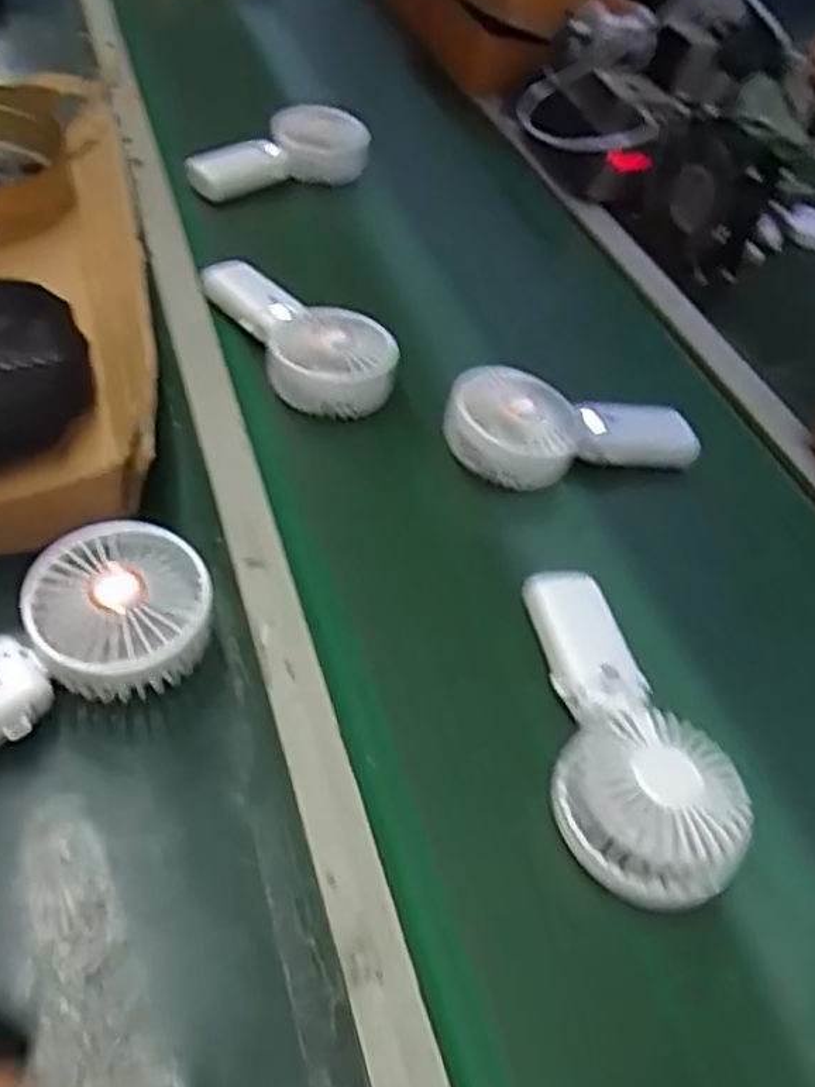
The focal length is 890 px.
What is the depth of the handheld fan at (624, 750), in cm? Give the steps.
Opposite edges: (522, 586), (737, 871)
Physical span ≈ 18.7 cm
Span in the image = √((737 - 522)² + (871 - 586)²) = 357 px
Depth = focal length × physical span / span in the image = 890 × 18.7 / 357 = 46.6 cm
